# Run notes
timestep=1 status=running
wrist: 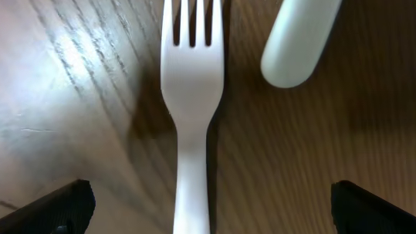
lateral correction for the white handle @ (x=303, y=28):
right
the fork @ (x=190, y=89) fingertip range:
43 mm
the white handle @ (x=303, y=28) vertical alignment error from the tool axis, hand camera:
up by 56 mm
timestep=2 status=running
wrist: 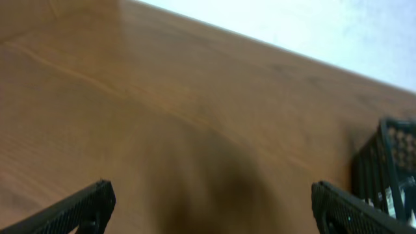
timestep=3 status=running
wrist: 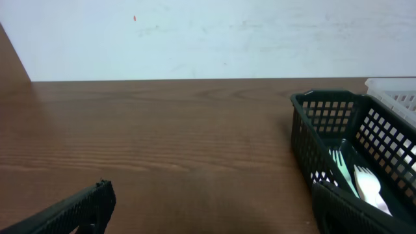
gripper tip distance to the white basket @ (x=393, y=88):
434 mm
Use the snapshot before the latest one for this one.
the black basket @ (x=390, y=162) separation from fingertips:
269 mm
